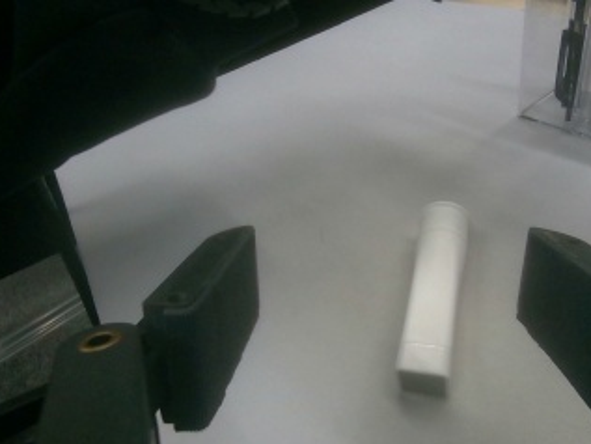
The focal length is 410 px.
A grasp on the white tube at (427, 336) requires a jaw opening of about 1.8 cm.
